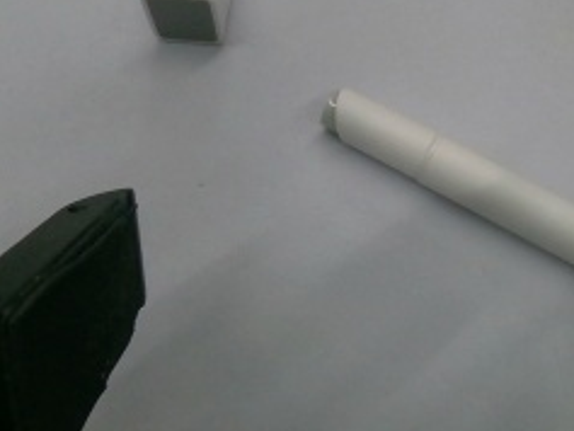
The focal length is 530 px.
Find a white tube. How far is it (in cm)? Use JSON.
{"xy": [446, 168], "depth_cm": 12.7}
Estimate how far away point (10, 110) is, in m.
0.14
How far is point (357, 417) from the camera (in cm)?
11.1
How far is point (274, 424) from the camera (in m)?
0.11
